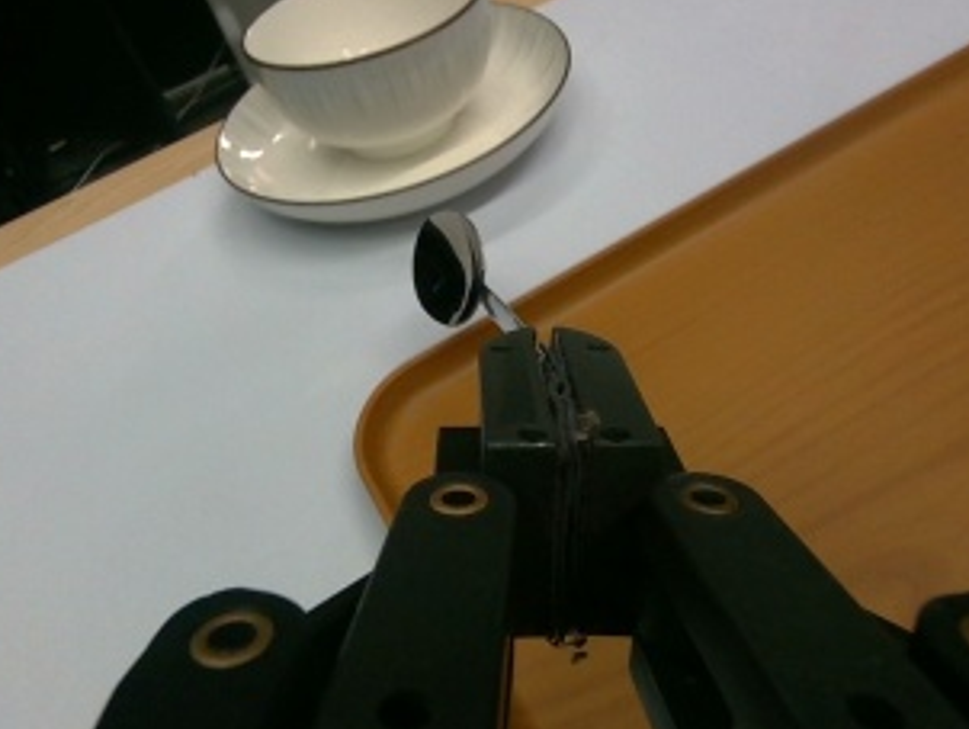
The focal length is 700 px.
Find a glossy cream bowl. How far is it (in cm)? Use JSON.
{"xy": [389, 52], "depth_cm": 27.8}
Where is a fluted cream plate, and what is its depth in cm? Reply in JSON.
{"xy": [309, 181], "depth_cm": 34.5}
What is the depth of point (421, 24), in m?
0.353
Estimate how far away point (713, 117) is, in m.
0.325
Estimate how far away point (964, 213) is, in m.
0.249
